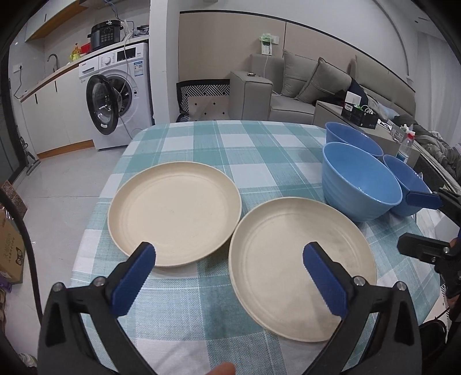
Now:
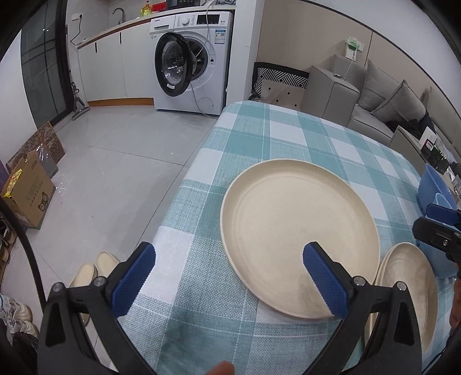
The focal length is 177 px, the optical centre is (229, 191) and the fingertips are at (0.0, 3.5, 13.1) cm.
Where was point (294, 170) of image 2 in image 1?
[167, 171]
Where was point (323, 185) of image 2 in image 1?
[194, 174]
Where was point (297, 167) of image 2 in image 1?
[169, 168]
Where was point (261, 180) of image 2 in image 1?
[142, 186]
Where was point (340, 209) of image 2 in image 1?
[208, 189]
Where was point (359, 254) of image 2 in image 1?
[226, 218]
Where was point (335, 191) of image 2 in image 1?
[204, 176]
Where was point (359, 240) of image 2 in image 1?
[227, 207]
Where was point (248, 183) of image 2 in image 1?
[131, 190]
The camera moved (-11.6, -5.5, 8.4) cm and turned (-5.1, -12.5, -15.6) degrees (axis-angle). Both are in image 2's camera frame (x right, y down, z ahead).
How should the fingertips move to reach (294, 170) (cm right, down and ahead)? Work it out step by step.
Match in image 1: (167, 171)
Lens distortion: too large to triangulate
Estimated depth ~ 23.3 cm
Right of the camera ~ 9.1 cm
Down from the camera ~ -2.9 cm
From the fingertips = (right, down, depth) - fingertips = (9.1, -2.9, 23.3) - (0.0, 3.5, 13.1) = (9.1, -6.4, 10.2) cm
Between the fingers? no
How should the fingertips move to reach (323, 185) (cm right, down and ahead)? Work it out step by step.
Match in image 1: (194, 174)
Lens distortion: too large to triangulate
Estimated depth ~ 22.7 cm
Right of the camera ~ 13.5 cm
Down from the camera ~ -0.9 cm
From the fingertips = (right, down, depth) - fingertips = (13.5, -0.9, 22.7) - (0.0, 3.5, 13.1) = (13.5, -4.4, 9.6) cm
Between the fingers? no
